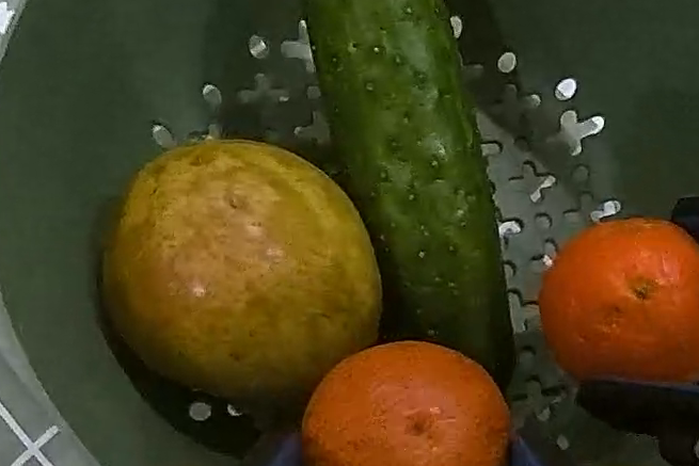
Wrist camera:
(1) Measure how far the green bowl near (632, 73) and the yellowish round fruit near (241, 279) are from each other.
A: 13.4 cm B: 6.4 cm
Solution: A
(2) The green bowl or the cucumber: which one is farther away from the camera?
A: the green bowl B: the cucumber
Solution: A
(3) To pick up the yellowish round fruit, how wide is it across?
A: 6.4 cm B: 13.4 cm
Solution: A
